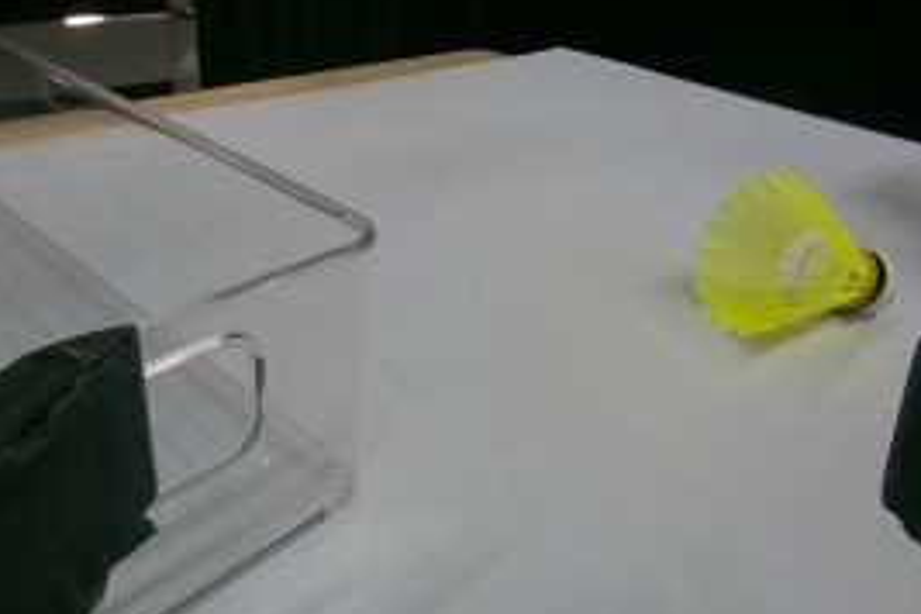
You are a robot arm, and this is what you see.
Would you mind estimating how wide the shuttlecock @ (777, 260) is?
63 mm

Tell me the distance from the viewpoint to the shuttlecock @ (777, 260).
293 mm

